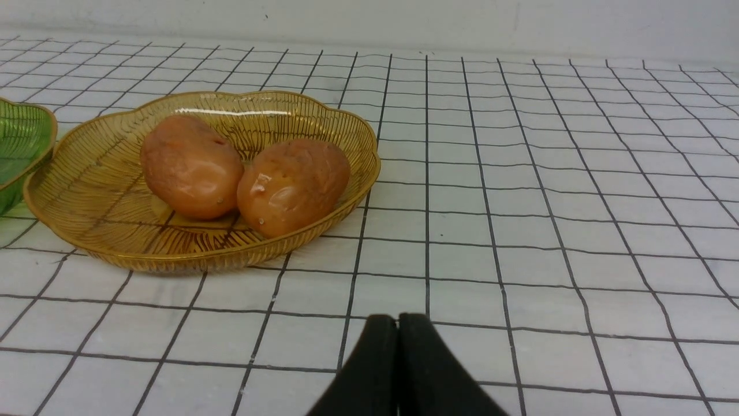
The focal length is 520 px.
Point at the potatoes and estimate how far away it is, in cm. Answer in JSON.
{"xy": [191, 166], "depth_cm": 36.0}
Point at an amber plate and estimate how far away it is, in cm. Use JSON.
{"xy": [86, 173], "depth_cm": 41.8}
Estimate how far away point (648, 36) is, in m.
0.703
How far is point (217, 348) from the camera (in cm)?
29.5
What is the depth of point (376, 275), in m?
0.349
